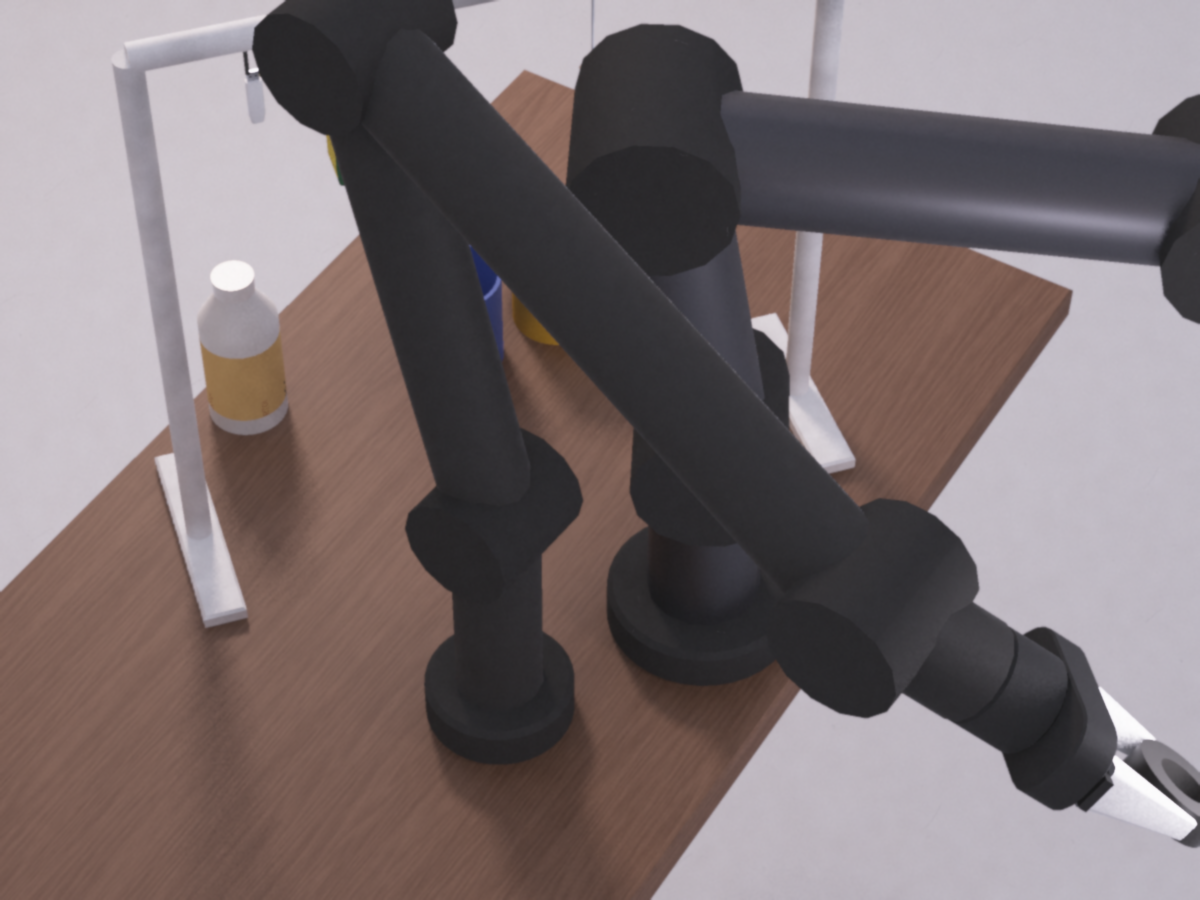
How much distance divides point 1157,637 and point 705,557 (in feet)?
3.679

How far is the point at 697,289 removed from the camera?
5.222 feet

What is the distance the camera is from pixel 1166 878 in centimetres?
256.0

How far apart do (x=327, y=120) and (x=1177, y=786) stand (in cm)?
58.1

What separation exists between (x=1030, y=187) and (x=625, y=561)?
1.453ft

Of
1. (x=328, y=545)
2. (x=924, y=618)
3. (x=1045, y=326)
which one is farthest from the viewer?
(x=1045, y=326)

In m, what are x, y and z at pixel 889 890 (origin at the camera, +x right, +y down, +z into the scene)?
(0.274, 0.417, 2.548)

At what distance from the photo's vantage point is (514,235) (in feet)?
4.569

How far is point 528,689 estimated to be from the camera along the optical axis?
1.761 m

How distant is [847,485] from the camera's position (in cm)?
195.0

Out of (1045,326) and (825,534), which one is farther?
(1045,326)

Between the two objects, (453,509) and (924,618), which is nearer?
(924,618)

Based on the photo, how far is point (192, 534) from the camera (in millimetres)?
1890

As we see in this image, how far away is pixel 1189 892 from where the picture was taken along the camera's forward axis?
2549 mm

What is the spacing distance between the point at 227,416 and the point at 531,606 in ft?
1.218

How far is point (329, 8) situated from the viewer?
141.1cm

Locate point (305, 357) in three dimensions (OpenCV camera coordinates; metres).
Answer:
(-0.222, -0.070, 2.034)
